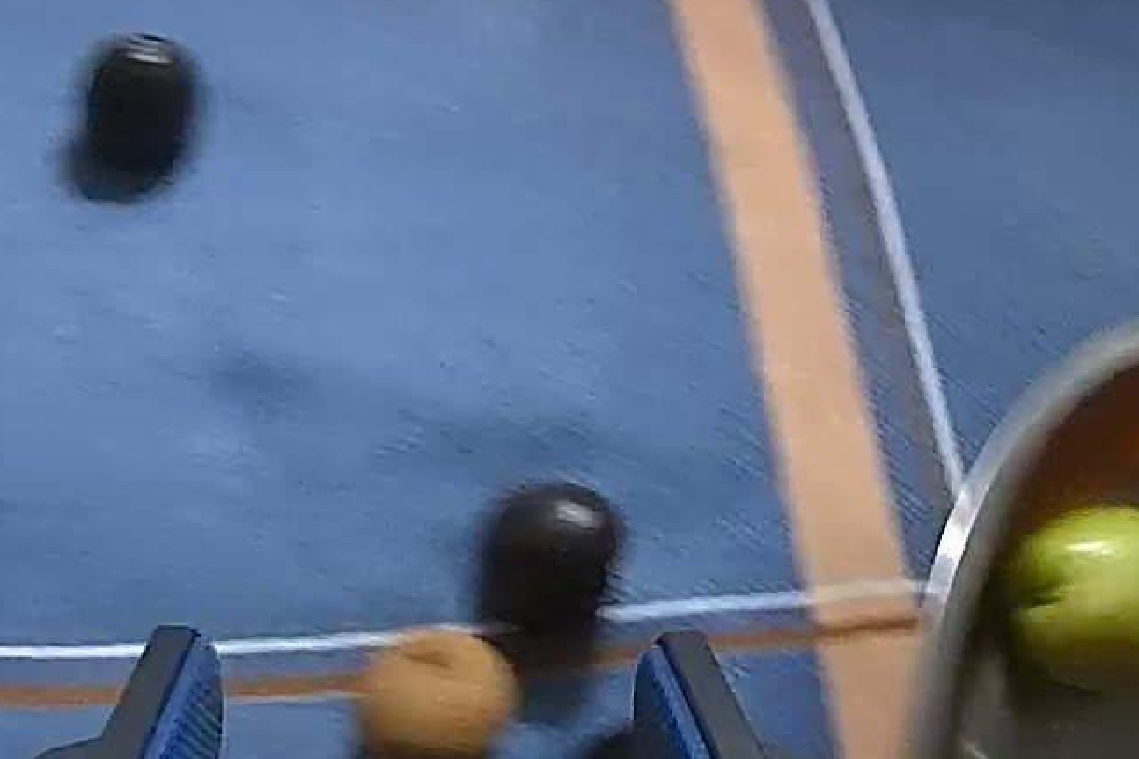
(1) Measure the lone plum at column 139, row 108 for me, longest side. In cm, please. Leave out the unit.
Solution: 3.5
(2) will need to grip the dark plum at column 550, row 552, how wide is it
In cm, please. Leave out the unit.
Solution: 2.2
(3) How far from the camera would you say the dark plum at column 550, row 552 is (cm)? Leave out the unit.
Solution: 17.4
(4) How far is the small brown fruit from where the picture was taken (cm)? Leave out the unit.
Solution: 16.1
